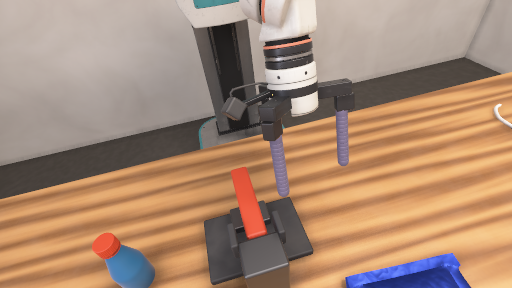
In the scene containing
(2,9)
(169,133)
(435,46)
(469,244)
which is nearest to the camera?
(469,244)

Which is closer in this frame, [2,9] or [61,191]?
[61,191]

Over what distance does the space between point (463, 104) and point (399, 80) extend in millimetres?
1705

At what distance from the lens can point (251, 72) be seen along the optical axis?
129.7 centimetres

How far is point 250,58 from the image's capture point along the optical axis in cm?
124.8

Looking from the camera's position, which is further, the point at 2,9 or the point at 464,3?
the point at 464,3

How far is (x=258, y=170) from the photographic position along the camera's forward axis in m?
0.601

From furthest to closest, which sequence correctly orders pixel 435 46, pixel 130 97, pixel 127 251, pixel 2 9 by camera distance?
pixel 435 46, pixel 130 97, pixel 2 9, pixel 127 251

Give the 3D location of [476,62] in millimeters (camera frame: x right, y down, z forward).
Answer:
(1986, -734, 2292)

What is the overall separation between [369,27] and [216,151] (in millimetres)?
1854

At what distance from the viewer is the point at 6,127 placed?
5.715 feet

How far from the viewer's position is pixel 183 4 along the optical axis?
877mm

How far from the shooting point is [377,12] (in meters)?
1.891

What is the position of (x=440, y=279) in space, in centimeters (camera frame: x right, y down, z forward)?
(27.9, 20.5, 38.5)

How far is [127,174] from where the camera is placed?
63.6 centimetres

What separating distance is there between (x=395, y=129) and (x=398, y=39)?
1.835m

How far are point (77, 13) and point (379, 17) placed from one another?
79.23 inches

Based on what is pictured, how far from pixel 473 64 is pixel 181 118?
8.531 ft

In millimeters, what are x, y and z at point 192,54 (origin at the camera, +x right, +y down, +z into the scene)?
(-436, -614, 1746)

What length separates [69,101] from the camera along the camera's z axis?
173.8 centimetres

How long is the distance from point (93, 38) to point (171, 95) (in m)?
0.574

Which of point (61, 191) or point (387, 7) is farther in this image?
point (387, 7)

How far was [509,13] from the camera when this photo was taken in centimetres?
196.5
